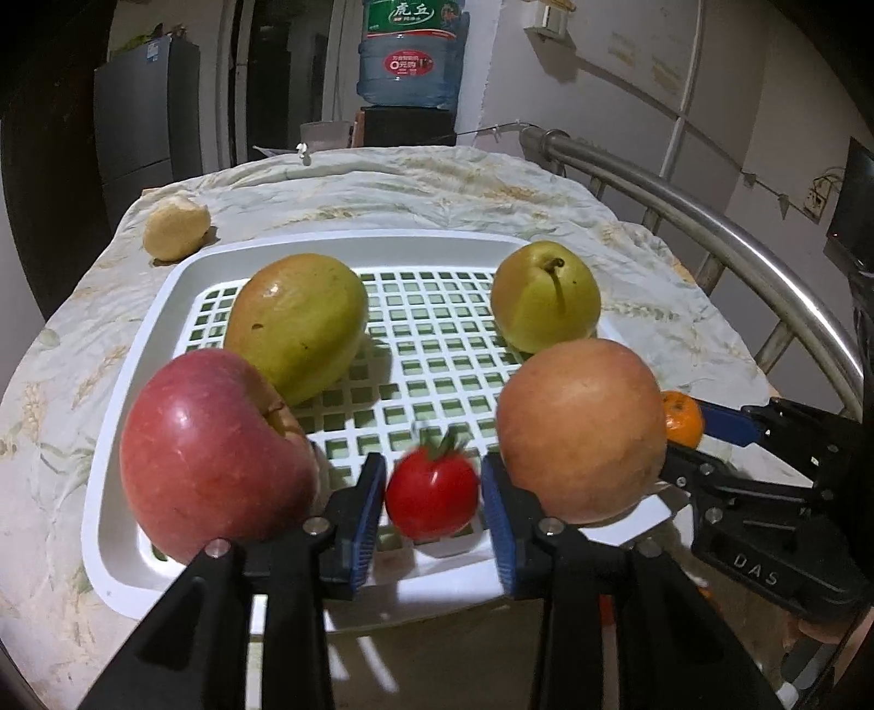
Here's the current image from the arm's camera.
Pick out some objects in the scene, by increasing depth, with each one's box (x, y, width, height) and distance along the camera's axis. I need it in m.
1. red apple: [120, 349, 198, 214], 0.069 m
2. pale yellow round fruit: [496, 338, 170, 186], 0.101 m
3. pale yellow round fruit: [223, 254, 145, 151], 0.131 m
4. pale yellow round fruit: [491, 241, 110, 112], 0.167 m
5. white plastic basket: [82, 230, 588, 400], 0.201 m
6. pale yellow round fruit: [143, 196, 68, 66], 0.240 m

